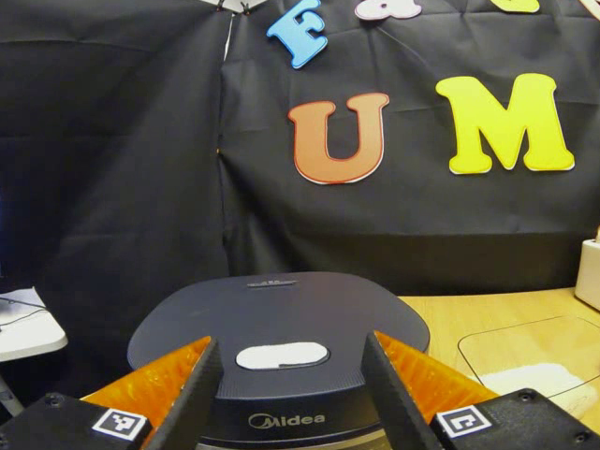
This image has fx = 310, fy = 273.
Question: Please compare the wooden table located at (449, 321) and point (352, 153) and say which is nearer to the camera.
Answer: the wooden table located at (449, 321)

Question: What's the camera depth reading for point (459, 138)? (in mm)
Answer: 607 mm

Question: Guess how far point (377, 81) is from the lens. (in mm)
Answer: 707 mm

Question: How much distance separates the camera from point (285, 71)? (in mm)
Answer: 866 mm

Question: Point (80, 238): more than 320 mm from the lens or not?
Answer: yes

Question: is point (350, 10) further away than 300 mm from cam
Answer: yes

